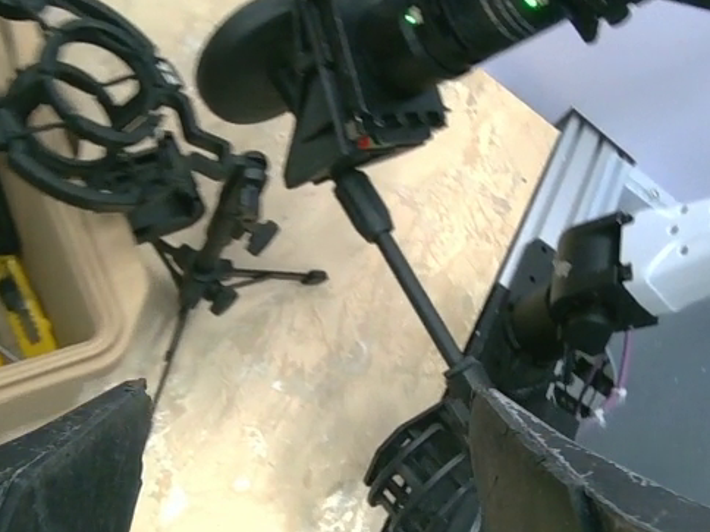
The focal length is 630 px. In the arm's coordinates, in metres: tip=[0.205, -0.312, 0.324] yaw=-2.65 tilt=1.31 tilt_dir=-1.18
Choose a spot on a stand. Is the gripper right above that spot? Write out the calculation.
Stand: pixel (207, 276)
Spot straight below the gripper: (159, 525)
Offset right in the picture: about 0.004 m
Offset up in the picture: about 0.148 m
Picture right, in the arm's axes = (cos(yaw), sin(yaw)) = (cos(-2.65), sin(-2.65)) = (-0.882, -0.472)
Picture up, in the arm's axes = (-sin(yaw), cos(yaw)) = (0.472, -0.882)
Move = offset right * picture right + offset up * picture up = 0.004 * (-0.882, -0.472) + 0.148 * (0.472, -0.882) = (0.066, -0.132) m
Target = tip + move = (0.205, -0.312) + (0.066, -0.132) = (0.271, -0.444) m
Length of the move = sqrt(0.066^2 + (-0.132)^2) = 0.148 m
Lined up (within 0.02 m)? 0.148 >= 0.02, so no
